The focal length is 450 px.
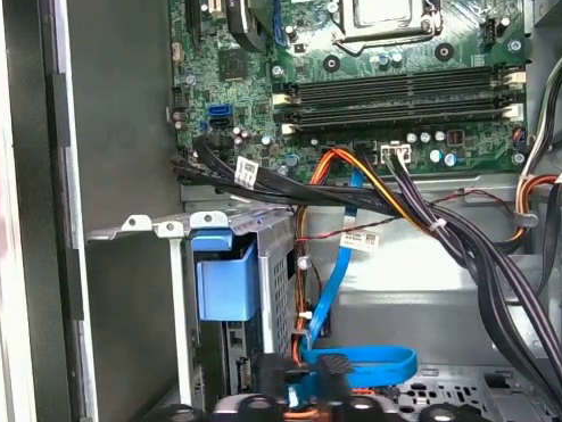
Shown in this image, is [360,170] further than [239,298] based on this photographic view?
Yes

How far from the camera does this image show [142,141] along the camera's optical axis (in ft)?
0.957

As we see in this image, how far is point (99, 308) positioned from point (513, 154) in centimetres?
27.1

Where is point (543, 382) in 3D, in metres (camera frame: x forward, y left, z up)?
(0.199, -0.115, -0.075)

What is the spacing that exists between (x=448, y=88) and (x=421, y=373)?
0.205 m

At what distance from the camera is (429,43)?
302mm

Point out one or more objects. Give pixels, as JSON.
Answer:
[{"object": "looping blue data cable", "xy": [368, 360]}]

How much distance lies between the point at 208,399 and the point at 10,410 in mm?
323

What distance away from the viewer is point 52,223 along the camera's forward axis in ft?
0.622

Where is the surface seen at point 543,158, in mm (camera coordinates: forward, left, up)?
(296, -172, 34)

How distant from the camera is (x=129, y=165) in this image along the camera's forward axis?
272mm

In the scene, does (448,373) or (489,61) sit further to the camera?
(448,373)

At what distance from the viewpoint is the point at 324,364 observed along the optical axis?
15.7 cm

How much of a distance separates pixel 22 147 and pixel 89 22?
3.22 inches

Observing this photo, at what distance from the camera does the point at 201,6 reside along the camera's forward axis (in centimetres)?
32.3

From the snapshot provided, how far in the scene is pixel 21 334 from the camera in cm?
41.1

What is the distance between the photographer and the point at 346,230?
27.2cm

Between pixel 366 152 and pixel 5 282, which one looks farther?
pixel 5 282
